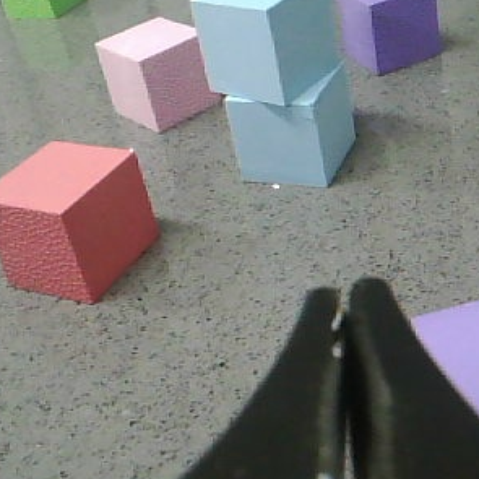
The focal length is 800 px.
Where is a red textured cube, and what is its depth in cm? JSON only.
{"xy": [70, 218], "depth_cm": 40.8}
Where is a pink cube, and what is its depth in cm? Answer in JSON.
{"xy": [153, 67], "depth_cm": 57.1}
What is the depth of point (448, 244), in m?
0.438
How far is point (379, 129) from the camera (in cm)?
55.6
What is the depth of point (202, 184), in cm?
52.2
